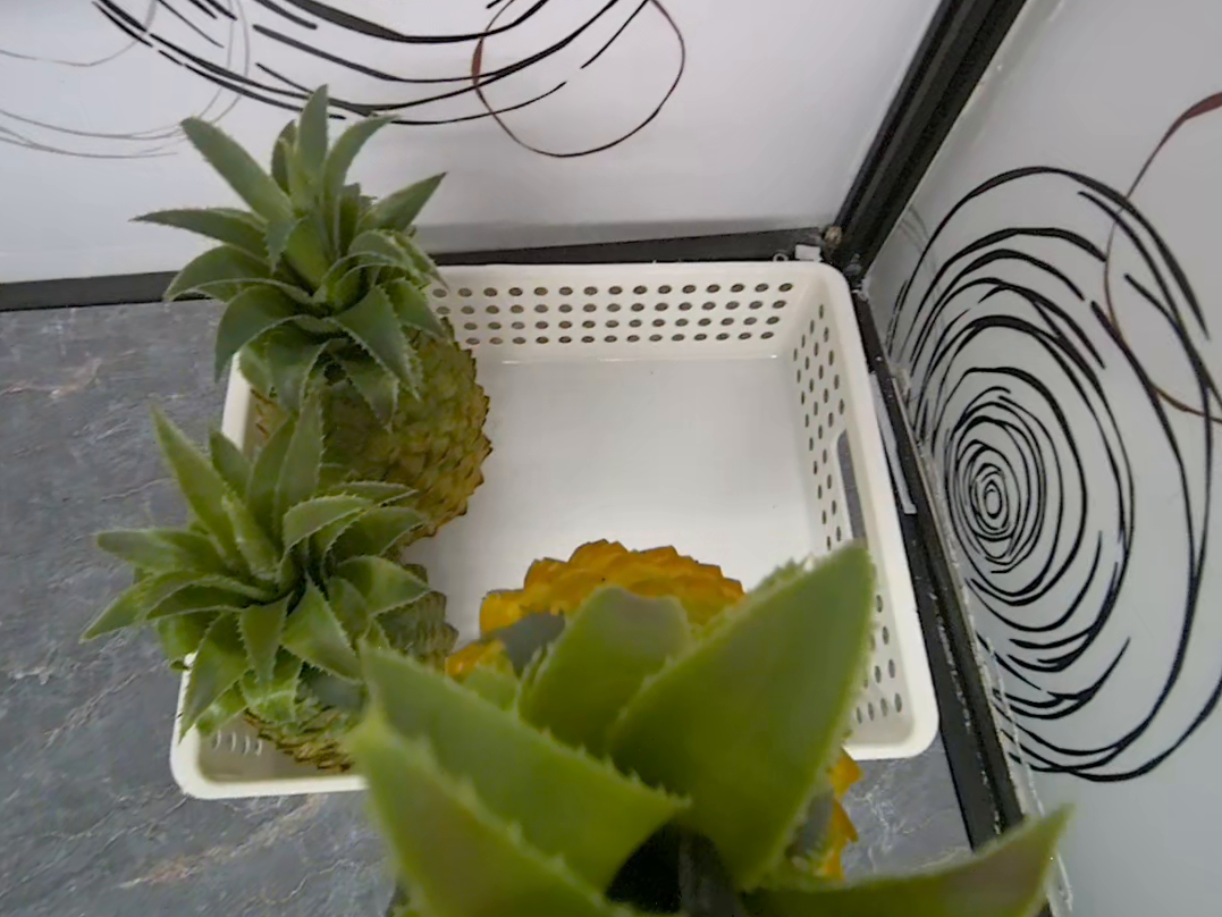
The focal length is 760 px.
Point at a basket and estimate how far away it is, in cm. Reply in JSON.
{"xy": [632, 297], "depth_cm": 45.4}
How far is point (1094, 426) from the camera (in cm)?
37.7
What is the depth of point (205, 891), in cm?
37.9
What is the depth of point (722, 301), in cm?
46.1
